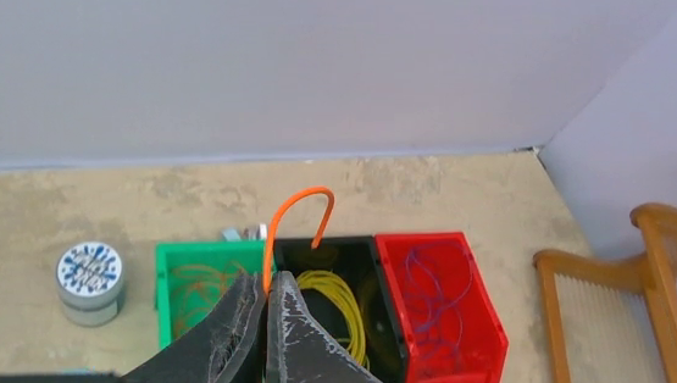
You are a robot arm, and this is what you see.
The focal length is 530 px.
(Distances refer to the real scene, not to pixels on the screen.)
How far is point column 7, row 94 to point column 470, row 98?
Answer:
573 mm.
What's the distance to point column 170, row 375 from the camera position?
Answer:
73 mm.
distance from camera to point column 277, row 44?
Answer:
560 mm.
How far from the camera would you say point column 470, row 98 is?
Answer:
747 mm.
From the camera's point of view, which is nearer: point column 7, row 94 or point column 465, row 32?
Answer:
Point column 7, row 94.
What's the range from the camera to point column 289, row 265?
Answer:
591 mm.
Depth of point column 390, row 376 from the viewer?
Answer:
553 mm.
